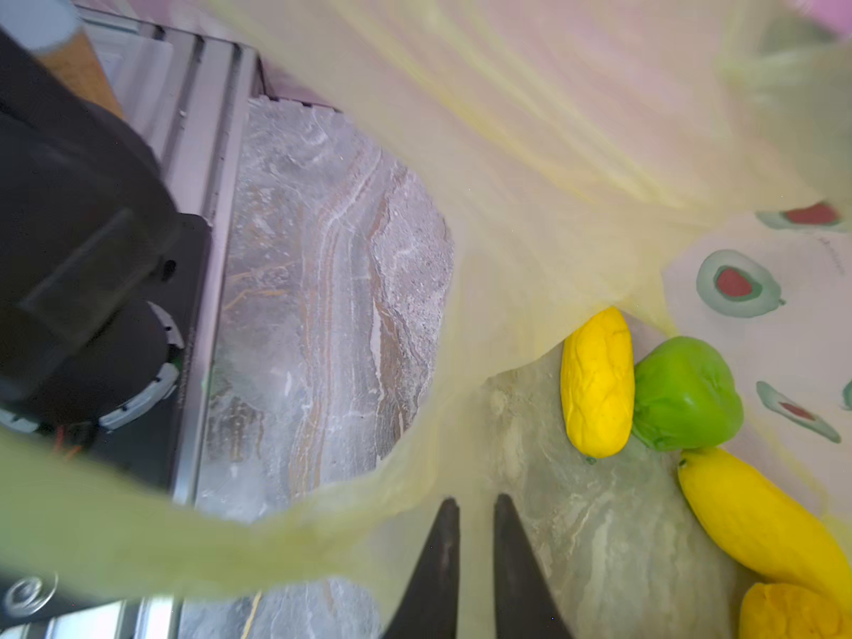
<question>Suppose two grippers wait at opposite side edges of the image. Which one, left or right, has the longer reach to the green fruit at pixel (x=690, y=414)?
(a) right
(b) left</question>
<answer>(b)</answer>
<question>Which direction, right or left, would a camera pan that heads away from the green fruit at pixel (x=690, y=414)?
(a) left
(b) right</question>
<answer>(a)</answer>
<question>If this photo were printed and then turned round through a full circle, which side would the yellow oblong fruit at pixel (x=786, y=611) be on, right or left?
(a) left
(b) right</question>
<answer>(b)</answer>
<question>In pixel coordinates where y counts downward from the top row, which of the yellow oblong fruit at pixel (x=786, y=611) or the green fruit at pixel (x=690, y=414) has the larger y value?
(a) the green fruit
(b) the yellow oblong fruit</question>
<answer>(b)</answer>
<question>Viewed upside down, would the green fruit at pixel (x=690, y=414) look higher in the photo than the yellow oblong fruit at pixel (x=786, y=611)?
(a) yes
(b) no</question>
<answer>(b)</answer>
